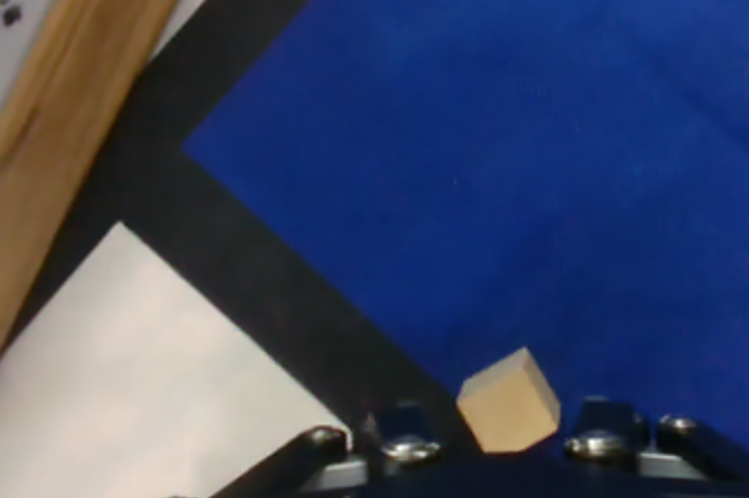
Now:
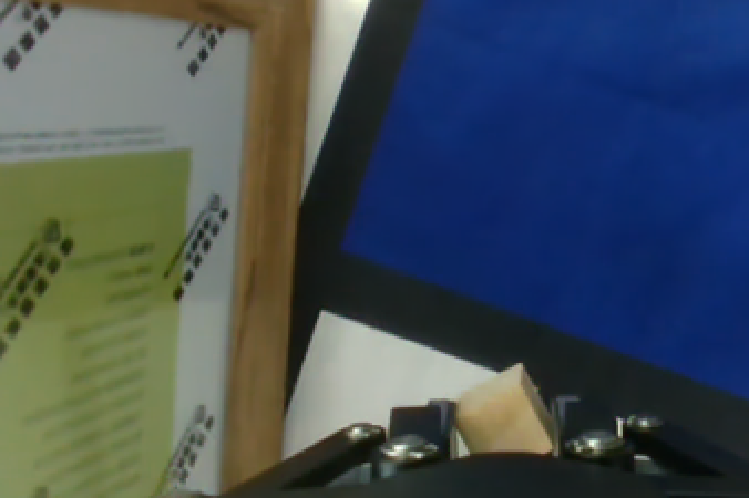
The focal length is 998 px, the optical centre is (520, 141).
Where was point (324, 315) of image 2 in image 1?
[118, 232]
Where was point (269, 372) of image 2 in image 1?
[0, 280]
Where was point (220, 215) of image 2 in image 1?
[3, 14]
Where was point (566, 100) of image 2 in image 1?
[593, 66]
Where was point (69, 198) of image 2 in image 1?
out of view
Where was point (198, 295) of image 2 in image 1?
out of view
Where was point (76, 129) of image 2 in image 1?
out of view
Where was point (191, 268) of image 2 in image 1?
out of view
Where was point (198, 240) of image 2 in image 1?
out of view
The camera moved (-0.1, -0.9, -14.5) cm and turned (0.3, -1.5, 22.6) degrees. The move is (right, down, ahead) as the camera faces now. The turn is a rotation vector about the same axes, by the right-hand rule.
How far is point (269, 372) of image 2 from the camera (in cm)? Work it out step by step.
Same point in image 1: (0, 280)
Lens distortion: small
With the camera's turn undone = (0, 280) rotated by (-0.3, 1.5, -22.6) degrees = (124, 466)
Shift in x = 124 - 269 = -145 px
Pixels from centre = 124 - 520 = -396 px
Depth = (focal length * move right - pixels from centre * move ahead) / shift = (998 * (-0.1) - (-396) * (-14.5)) / (-145) = (-99.8 - 5742) / (-145) = -5841.8 / (-145) = 40.3 cm
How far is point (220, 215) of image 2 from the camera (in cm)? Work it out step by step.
Same point in image 1: (3, 14)
Lens distortion: small
With the camera's turn undone = (3, 14) rotated by (-0.3, 1.5, -22.6) degrees = (27, 221)
Shift in x = 27 - 220 = -193 px
Pixels from centre = 27 - 520 = -493 px
Depth = (focal length * move right - pixels from centre * move ahead) / shift = (998 * (-0.1) - (-493) * (-14.5)) / (-193) = (-99.8 - 7148.5) / (-193) = -7248.3 / (-193) = 37.6 cm
